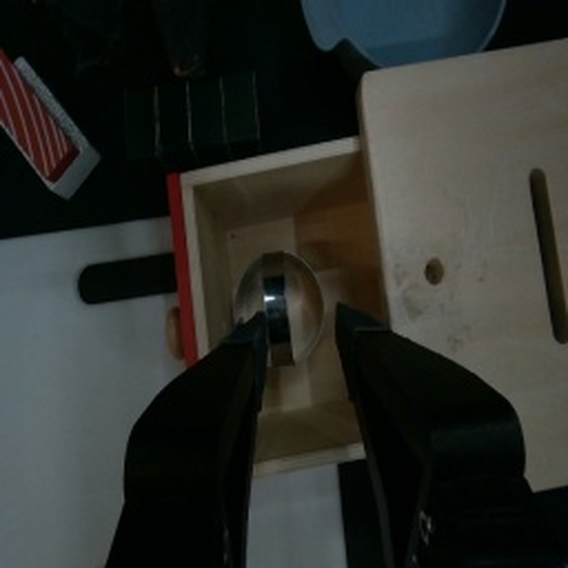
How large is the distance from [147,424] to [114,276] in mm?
217

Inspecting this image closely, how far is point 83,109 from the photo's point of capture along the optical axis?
0.267 m

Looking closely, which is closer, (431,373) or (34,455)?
(431,373)

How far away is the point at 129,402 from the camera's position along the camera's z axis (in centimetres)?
26.0

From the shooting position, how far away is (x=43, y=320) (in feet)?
0.859

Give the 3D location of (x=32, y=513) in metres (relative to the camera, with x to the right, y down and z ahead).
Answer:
(-0.185, 0.127, 0.253)

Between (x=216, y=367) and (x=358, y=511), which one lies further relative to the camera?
(x=358, y=511)

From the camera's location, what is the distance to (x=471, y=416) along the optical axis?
7.3 centimetres

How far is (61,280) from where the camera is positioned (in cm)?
26.4

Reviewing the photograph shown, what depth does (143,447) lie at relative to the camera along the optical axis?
71 millimetres

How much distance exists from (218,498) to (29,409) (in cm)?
26.0

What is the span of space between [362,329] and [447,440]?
0.155 ft

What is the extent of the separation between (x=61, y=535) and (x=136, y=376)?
10.2 centimetres

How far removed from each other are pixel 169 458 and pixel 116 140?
24.8 centimetres

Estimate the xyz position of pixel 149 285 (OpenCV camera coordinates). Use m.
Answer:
(-0.102, 0.001, 0.264)

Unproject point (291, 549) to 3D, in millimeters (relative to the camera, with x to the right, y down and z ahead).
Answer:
(6, 147, 256)

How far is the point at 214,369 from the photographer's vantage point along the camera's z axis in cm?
9.5

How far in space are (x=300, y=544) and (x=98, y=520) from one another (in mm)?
150

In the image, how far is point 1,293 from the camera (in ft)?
0.859

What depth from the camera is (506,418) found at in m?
0.073
